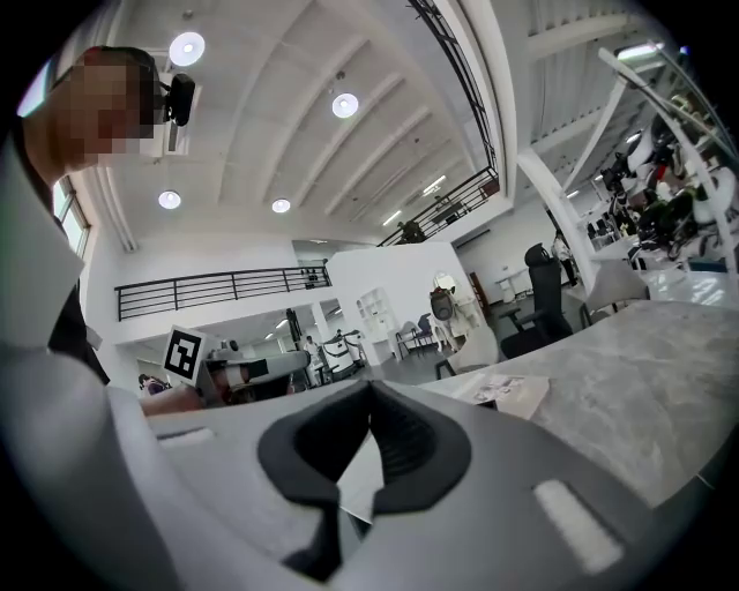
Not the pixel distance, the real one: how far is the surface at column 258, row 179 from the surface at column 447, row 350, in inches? Around 294.2 inches.
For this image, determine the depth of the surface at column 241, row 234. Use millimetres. The depth is 4907 millimetres.
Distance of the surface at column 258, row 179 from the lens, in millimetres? Approximately 4601 millimetres.
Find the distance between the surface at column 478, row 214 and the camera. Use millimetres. Around 4272 millimetres.
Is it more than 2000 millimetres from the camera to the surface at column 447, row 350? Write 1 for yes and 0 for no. 1
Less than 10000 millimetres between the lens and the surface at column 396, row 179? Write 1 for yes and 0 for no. 1
